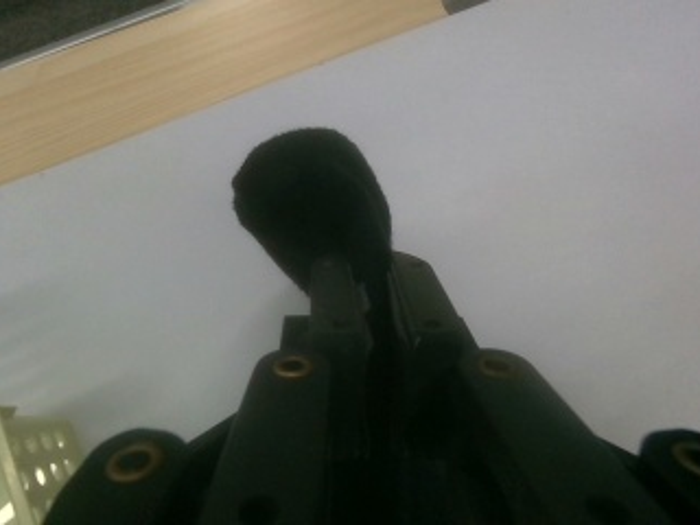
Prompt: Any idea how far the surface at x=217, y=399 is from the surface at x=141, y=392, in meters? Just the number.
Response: 0.044

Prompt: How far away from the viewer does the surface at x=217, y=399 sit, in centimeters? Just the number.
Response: 26.8

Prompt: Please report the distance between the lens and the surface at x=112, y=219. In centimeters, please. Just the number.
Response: 28.8

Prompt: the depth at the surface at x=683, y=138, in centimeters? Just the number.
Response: 35.9

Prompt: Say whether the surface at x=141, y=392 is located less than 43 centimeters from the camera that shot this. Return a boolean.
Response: true

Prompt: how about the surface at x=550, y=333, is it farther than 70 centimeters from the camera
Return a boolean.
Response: false

